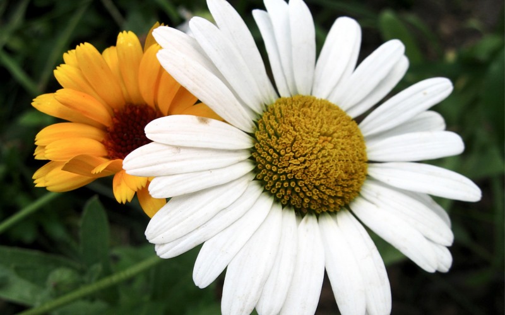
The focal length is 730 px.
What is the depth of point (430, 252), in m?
0.141
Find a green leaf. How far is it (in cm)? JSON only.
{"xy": [95, 235], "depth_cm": 15.7}
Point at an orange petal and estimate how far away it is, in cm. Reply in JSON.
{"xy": [130, 63], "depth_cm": 13.6}
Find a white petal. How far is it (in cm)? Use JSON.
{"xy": [178, 160], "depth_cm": 12.6}
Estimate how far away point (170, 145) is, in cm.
12.6
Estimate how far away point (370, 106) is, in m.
0.154
